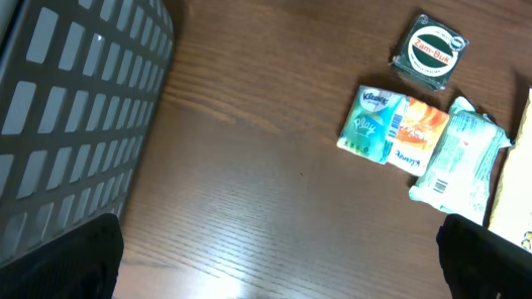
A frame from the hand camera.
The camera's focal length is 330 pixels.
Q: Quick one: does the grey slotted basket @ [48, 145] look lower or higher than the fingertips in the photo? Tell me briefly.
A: In the photo, the grey slotted basket @ [48, 145] appears higher than the fingertips.
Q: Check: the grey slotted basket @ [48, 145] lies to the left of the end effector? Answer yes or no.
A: Yes
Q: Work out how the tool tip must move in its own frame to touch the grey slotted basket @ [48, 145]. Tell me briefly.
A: Move 13.2 cm left, 2.6 cm down and 9.2 cm forward.
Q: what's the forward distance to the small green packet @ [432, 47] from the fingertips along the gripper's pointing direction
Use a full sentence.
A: For the fingertips to be even with the small green packet @ [432, 47], the arm must advance 28.6 cm.
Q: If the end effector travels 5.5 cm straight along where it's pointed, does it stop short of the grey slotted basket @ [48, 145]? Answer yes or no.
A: Yes
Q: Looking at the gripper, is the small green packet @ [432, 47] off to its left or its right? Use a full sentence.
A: Measured against the claw, the small green packet @ [432, 47] lies right.
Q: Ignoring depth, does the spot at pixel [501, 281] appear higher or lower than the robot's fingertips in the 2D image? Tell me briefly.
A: In the 2D image, the spot at pixel [501, 281] appears lower than the robot's fingertips.
